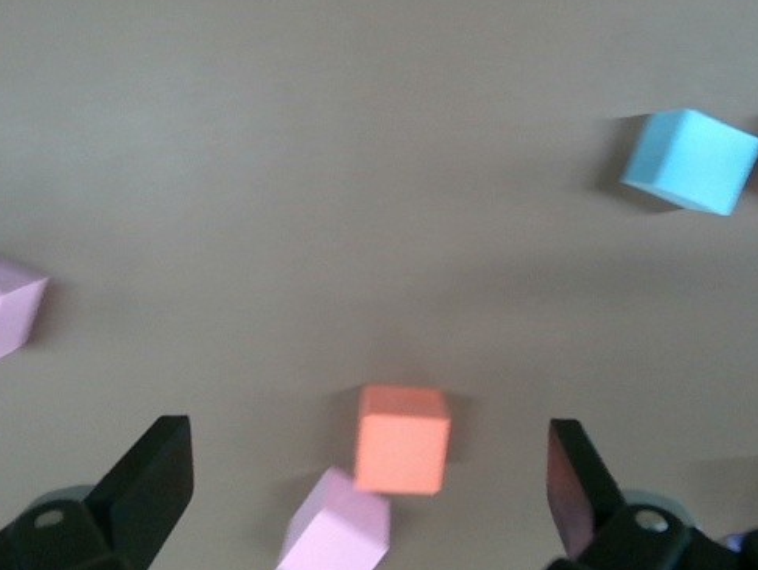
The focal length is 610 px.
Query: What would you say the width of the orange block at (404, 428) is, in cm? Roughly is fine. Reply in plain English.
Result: In reality, the orange block at (404, 428) is 7 cm wide.
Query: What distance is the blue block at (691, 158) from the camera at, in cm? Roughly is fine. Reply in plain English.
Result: The estimated depth of the blue block at (691, 158) from the camera is 43 cm.
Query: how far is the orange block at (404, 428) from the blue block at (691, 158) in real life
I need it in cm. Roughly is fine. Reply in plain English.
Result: The straight-line distance between the blue block at (691, 158) and the orange block at (404, 428) is 29 cm.
